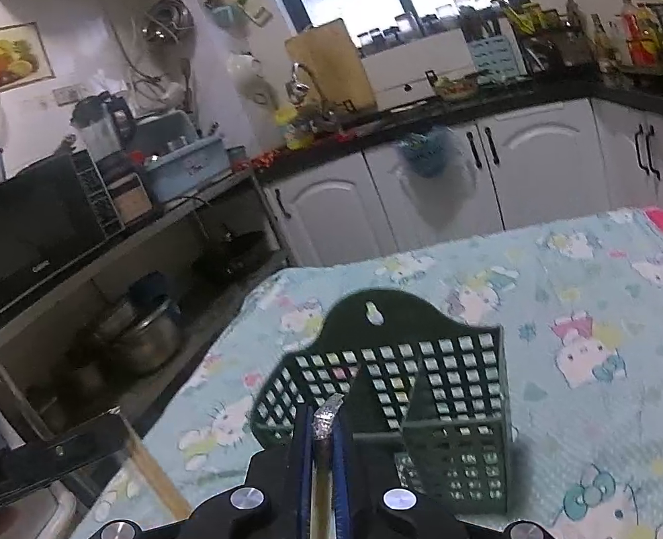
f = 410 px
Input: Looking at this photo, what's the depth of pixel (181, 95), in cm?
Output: 148.9 cm.
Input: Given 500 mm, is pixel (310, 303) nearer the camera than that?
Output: No.
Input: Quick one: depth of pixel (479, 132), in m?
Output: 1.237 m.
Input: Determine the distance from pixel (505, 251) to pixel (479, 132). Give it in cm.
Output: 79.8 cm.
